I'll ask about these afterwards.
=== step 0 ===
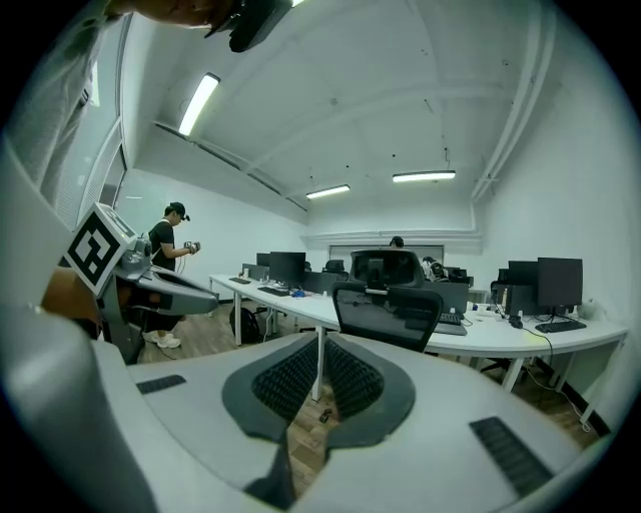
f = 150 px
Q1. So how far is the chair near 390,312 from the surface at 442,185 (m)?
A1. Estimated: 4.30 m.

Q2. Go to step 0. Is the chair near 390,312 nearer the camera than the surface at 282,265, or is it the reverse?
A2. the chair near 390,312

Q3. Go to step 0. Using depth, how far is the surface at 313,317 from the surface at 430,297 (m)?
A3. Somewhere around 0.73 m.

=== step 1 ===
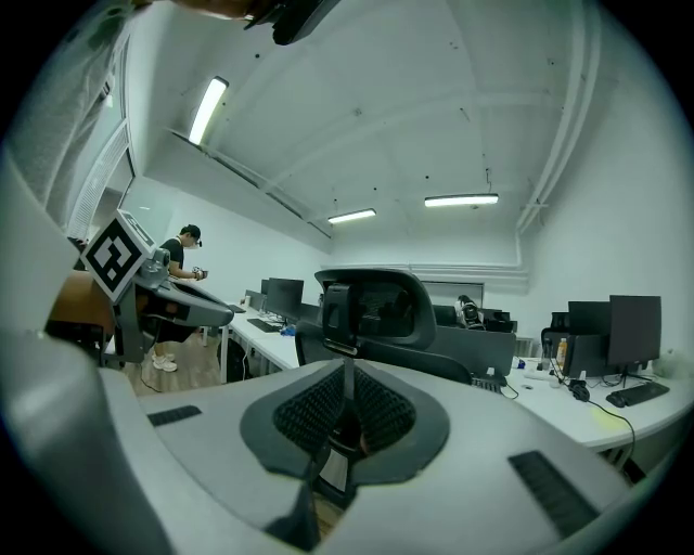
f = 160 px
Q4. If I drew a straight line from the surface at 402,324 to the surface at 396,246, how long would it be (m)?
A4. It's about 4.11 m.

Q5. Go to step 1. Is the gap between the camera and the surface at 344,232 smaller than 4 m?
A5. No.

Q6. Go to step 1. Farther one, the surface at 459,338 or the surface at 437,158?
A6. The surface at 437,158 is the farther one.

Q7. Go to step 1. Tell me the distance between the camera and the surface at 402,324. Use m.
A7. About 0.33 m.

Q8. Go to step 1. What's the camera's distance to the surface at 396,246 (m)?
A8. Its depth is about 4.17 m.

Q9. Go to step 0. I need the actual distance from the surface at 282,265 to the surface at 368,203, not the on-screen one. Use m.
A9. It comes to 3.56 m.

